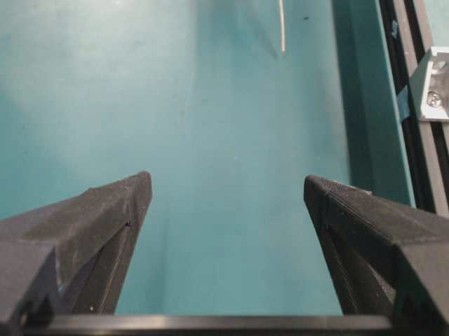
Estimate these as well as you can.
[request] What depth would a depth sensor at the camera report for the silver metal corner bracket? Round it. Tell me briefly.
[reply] 24 centimetres, roughly.
